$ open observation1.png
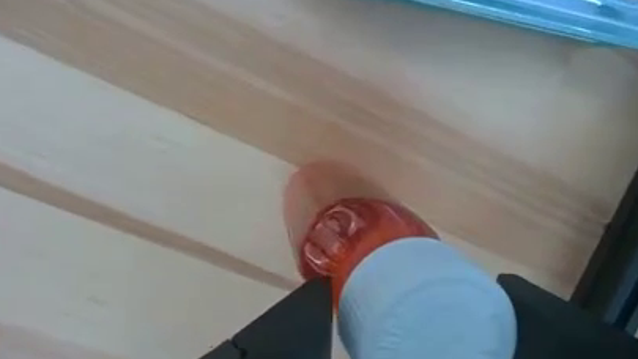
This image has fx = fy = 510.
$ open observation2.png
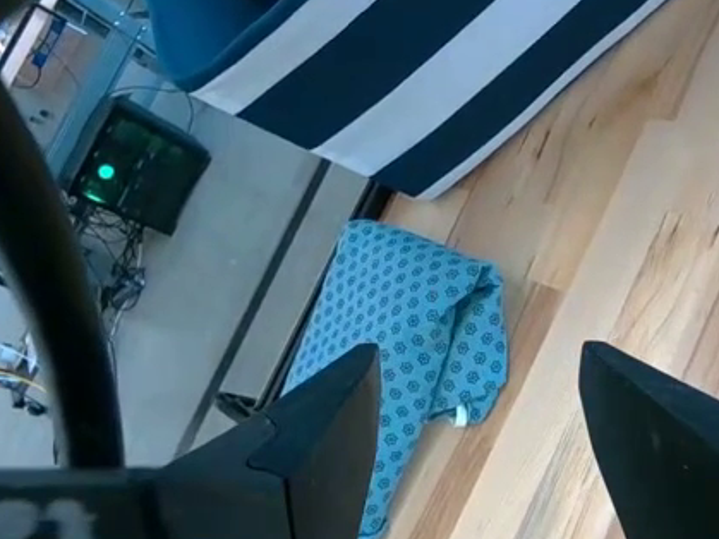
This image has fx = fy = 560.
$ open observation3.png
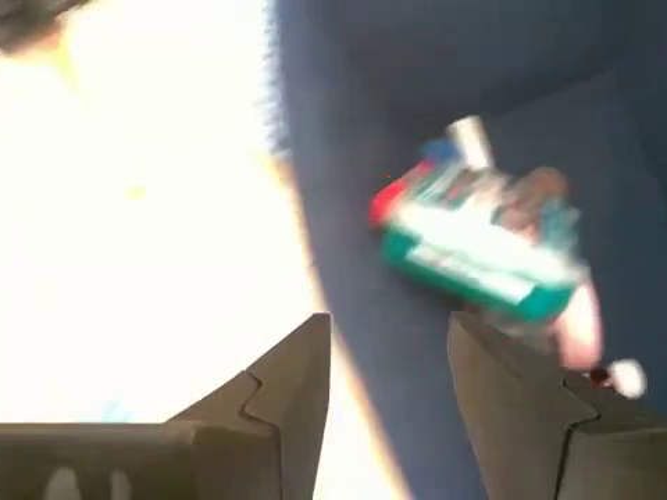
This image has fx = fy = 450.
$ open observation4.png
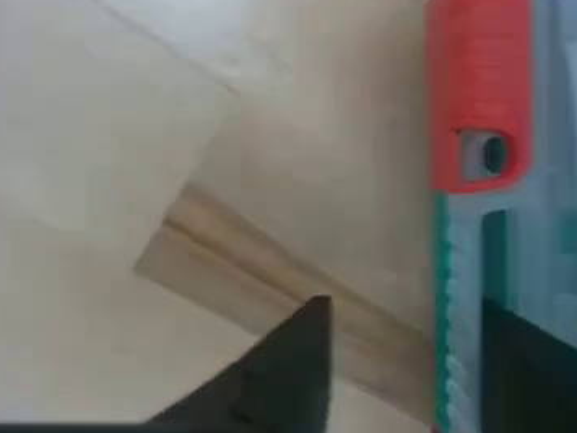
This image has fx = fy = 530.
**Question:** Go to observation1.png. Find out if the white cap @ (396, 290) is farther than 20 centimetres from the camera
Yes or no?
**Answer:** No

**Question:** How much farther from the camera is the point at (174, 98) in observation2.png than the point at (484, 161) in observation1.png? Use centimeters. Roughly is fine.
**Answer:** 302 centimetres

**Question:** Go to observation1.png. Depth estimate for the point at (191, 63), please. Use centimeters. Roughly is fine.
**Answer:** 17 centimetres

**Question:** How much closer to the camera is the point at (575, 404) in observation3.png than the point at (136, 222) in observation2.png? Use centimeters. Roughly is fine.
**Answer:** 286 centimetres

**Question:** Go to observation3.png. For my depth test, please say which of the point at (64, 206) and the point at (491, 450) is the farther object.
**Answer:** The point at (64, 206)

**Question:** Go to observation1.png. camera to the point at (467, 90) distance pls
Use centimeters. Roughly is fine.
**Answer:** 19 centimetres

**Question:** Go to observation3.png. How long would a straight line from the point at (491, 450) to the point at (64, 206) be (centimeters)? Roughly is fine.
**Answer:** 55 centimetres

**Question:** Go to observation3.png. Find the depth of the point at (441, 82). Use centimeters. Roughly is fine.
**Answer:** 37 centimetres

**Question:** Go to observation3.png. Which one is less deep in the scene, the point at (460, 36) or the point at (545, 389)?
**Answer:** The point at (545, 389)

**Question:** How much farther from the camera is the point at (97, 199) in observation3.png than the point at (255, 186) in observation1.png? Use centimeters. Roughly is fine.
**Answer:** 32 centimetres

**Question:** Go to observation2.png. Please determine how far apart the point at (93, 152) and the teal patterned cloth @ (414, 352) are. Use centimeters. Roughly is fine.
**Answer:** 268 centimetres

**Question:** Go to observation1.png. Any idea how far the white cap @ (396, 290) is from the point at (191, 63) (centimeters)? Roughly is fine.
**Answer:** 12 centimetres

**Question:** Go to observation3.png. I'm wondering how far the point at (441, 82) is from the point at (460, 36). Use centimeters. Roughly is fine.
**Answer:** 4 centimetres

